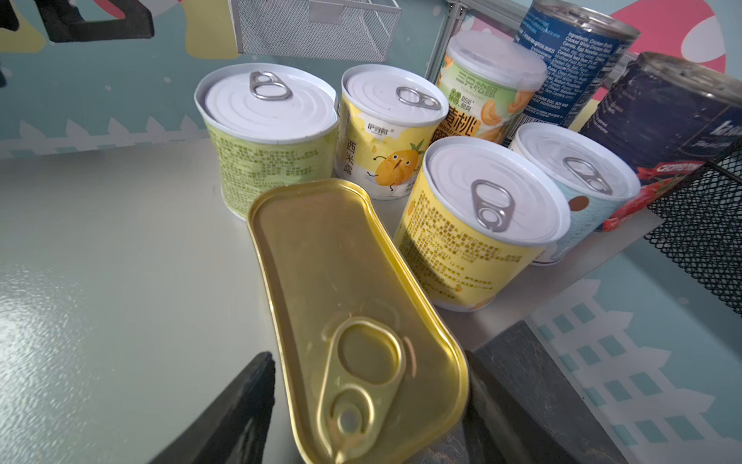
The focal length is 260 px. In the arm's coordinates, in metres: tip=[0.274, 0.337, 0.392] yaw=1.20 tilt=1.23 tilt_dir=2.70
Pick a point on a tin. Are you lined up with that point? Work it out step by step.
Tin: at (364, 321)
Spot straight below the gripper: (361, 370)
Offset right in the image: about -0.003 m
Offset up in the image: about 0.007 m
Image right, in the arm's axes = (cos(yaw), sin(yaw)) = (cos(1.20), sin(1.20)) = (0.362, 0.932)
Image up, in the arm's axes = (-sin(yaw), cos(yaw)) = (-0.932, 0.362)
Move = offset right * image right + offset up * image up = -0.003 * (0.362, 0.932) + 0.007 * (-0.932, 0.362) = (-0.008, 0.000) m
Target = tip + move = (0.274, 0.337) + (-0.008, 0.000) = (0.266, 0.337) m
Length of the move = sqrt((-0.008)^2 + 0.000^2) = 0.008 m
Lined up (within 0.02 m)? 0.008 < 0.02, so yes
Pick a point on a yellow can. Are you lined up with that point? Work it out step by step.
Yellow can: at (392, 105)
Spot straight below the gripper: (361, 370)
Offset right in the image: about 0.014 m
Offset up in the image: about 0.140 m
Image right, in the arm's axes = (cos(yaw), sin(yaw)) = (cos(1.20), sin(1.20)) = (0.362, 0.932)
Image up, in the arm's axes = (-sin(yaw), cos(yaw)) = (-0.932, 0.362)
Move = offset right * image right + offset up * image up = 0.014 * (0.362, 0.932) + 0.140 * (-0.932, 0.362) = (-0.125, 0.064) m
Target = tip + move = (0.274, 0.337) + (-0.125, 0.064) = (0.149, 0.401) m
Length of the move = sqrt((-0.125)^2 + 0.064^2) = 0.140 m
Lined up (within 0.02 m)? 0.140 >= 0.02, so no
